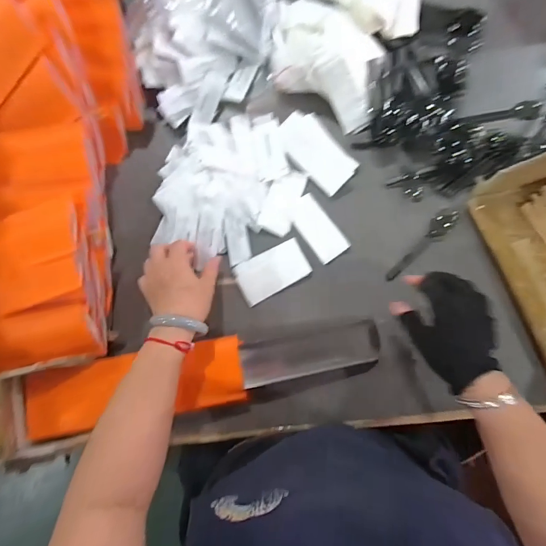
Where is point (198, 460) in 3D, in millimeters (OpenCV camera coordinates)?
(-117, 293, 567)

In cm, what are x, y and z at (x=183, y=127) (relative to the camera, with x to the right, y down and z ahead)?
(-13.2, -21.5, 53.6)

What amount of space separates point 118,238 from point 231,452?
331 mm

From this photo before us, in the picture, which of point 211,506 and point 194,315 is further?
point 194,315

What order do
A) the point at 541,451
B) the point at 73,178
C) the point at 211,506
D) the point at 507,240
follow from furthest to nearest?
the point at 73,178 > the point at 507,240 > the point at 541,451 > the point at 211,506

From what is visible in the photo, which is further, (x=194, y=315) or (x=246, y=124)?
(x=246, y=124)

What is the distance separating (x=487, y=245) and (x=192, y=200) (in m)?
0.404

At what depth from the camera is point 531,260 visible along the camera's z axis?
1.580 ft

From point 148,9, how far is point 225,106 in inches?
5.99

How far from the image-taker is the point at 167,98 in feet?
1.686

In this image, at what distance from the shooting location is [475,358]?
1.313ft

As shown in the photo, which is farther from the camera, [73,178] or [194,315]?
[73,178]

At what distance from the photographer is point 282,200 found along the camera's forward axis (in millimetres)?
515

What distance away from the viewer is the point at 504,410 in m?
0.372

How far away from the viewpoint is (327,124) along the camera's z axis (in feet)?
1.734

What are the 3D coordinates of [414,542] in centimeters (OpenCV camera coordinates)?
(9.8, 18.7, 25.2)

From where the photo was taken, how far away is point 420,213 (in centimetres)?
49.9

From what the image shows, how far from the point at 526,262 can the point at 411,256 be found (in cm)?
14.7

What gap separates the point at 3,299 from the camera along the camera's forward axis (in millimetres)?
440

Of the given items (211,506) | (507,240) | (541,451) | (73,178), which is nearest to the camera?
(211,506)

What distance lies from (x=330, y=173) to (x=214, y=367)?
1.019 feet

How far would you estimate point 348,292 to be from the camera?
49.9 centimetres

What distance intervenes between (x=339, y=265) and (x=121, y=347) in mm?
319
